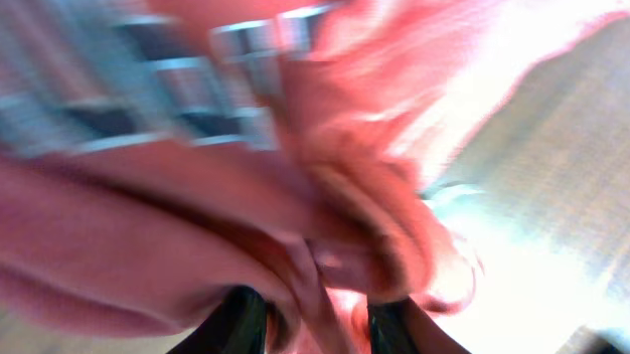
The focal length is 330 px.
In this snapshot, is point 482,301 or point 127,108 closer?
point 127,108

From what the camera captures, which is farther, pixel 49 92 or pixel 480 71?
pixel 480 71

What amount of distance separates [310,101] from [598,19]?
0.099 metres

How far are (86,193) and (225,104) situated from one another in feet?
0.139

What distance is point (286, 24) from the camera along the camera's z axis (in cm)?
8.5

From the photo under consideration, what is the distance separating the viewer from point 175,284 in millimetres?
88

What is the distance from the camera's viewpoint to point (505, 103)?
10.7 centimetres

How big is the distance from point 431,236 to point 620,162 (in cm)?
8.5

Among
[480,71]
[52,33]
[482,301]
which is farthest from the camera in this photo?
[482,301]

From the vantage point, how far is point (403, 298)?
0.074m

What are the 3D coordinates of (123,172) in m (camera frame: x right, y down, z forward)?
(-0.049, -0.001, 0.083)

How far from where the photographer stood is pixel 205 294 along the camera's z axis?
9.0cm

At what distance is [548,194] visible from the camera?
123 mm

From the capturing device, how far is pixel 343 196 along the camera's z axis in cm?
9.6

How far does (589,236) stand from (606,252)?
0.047 ft

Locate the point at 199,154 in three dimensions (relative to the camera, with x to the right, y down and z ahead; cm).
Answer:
(-3.1, -0.6, 8.7)

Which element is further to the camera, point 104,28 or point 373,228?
point 373,228

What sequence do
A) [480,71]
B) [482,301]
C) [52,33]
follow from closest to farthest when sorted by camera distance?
[52,33], [480,71], [482,301]

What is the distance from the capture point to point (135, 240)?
0.085m

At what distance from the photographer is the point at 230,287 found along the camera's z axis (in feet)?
0.291

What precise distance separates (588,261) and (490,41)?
0.351ft

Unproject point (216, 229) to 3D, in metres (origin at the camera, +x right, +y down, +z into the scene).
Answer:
(-0.027, 0.015, 0.090)

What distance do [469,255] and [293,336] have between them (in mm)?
71
